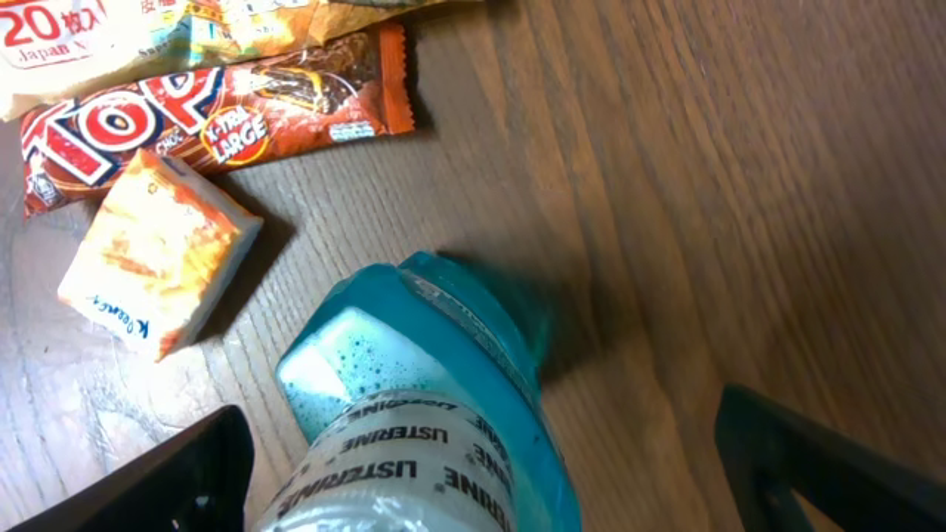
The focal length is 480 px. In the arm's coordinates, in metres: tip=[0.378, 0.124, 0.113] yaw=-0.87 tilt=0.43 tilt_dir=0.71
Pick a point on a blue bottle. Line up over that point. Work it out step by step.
Blue bottle: pixel (411, 330)
Where the gripper would land: (471, 339)
Gap right in the image ≈ -0.010 m
Gap up in the image ≈ 0.023 m
Image right, in the arm's axes = (cos(yaw), sin(yaw)) = (cos(-0.87), sin(-0.87)) = (0.645, -0.764)
Image up, in the arm's axes = (-sin(yaw), cos(yaw)) = (0.764, 0.645)
Move = gap right × image right + gap up × image up = -0.010 × (0.645, -0.764) + 0.023 × (0.764, 0.645) = (0.011, 0.022) m
Target = tip + move = (0.378, 0.124) + (0.011, 0.022) = (0.389, 0.146) m
Distance to move = √(0.011² + 0.022²) = 0.025 m
Already lined up (within 0.02 m)? 0.025 ≥ 0.02, so no
